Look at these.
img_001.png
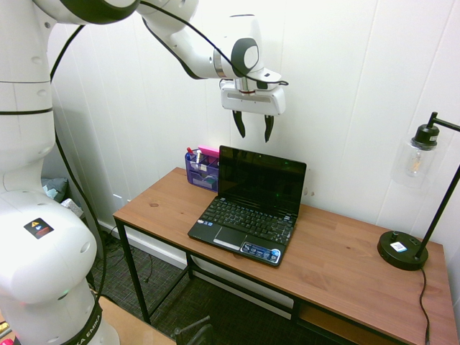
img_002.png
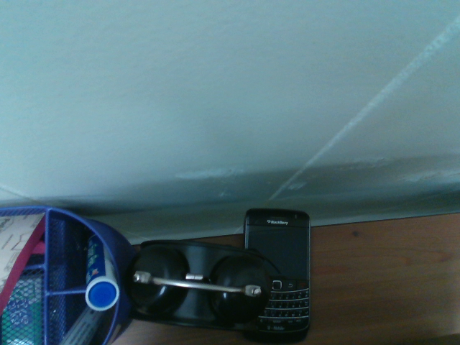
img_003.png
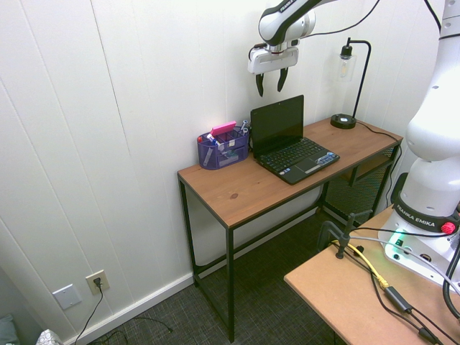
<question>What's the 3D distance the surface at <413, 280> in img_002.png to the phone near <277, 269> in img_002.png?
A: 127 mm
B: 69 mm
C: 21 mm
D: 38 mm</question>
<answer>A</answer>
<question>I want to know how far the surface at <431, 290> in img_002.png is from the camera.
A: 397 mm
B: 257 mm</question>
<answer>A</answer>
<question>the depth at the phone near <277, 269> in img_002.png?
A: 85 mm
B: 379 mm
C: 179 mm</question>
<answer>B</answer>
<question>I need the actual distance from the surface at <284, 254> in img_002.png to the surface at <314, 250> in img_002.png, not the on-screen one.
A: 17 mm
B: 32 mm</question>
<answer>B</answer>
